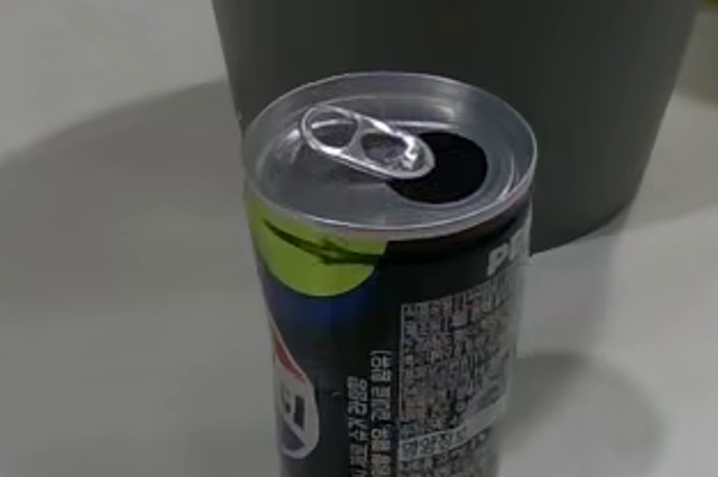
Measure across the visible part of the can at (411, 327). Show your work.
Real span ≈ 4.7 cm
Endpoints: (271, 327), (517, 327)
Span in pixels = 517 − 271 = 246 px
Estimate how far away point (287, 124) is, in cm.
16.6
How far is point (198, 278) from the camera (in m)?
0.288
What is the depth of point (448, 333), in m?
0.158
